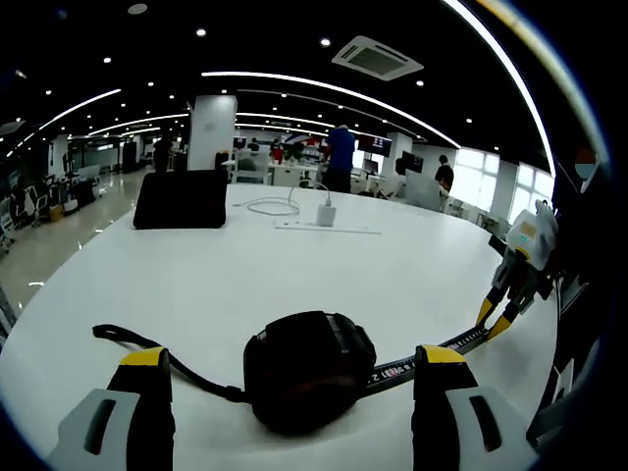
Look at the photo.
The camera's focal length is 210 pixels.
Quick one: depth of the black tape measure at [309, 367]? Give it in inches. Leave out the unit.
3.6
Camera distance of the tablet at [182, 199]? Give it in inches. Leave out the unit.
16.2
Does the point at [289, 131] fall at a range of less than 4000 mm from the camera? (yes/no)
No.
